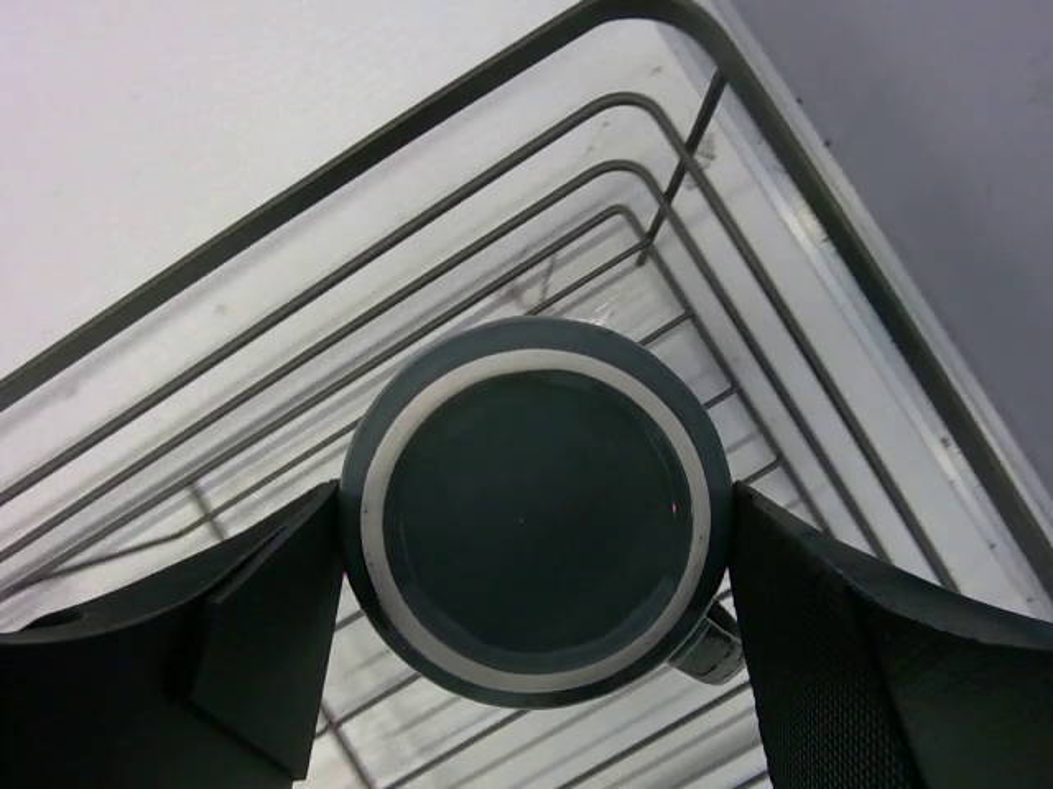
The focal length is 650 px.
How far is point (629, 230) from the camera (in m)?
0.252
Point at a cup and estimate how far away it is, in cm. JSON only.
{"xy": [535, 510], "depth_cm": 13.1}
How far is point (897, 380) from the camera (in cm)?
24.6
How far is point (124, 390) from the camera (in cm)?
26.9
